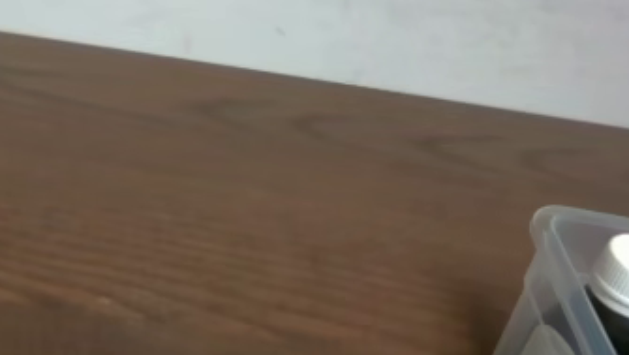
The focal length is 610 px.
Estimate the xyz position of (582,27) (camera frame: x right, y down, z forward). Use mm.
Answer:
(249, -141, 611)

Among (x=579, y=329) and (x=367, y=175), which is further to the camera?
(x=367, y=175)

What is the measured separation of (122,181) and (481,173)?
0.970 ft

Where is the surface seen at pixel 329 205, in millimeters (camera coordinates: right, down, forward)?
(9, 20, 446)

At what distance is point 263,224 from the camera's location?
409 mm

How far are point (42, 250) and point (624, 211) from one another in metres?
0.450

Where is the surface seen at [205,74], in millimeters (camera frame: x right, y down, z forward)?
(-108, -101, 590)

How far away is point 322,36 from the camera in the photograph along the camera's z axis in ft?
1.977

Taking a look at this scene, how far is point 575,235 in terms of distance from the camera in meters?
0.298

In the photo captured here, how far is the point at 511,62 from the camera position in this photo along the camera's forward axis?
628 mm

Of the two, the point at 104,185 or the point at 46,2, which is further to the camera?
the point at 46,2

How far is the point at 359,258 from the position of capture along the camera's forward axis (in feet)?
1.322

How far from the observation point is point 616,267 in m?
0.251

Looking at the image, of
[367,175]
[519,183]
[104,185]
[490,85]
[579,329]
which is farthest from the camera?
[490,85]

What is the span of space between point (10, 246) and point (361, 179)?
26.3 centimetres

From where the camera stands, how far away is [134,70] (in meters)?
0.567

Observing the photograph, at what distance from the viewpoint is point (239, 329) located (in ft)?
1.073

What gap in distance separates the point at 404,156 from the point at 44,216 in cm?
29.7

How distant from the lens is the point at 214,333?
1.052 feet

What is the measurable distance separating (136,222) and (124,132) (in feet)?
0.376

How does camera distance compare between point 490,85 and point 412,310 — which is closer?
point 412,310

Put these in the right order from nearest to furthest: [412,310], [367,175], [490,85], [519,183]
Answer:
[412,310], [367,175], [519,183], [490,85]

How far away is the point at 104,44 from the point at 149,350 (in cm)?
38.9
